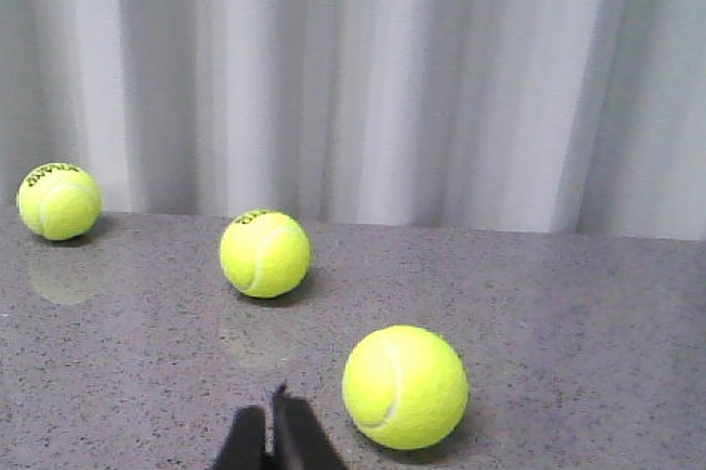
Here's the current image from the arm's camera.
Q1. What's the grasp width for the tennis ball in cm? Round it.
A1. 7 cm.

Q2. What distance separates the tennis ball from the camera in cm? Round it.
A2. 37 cm.

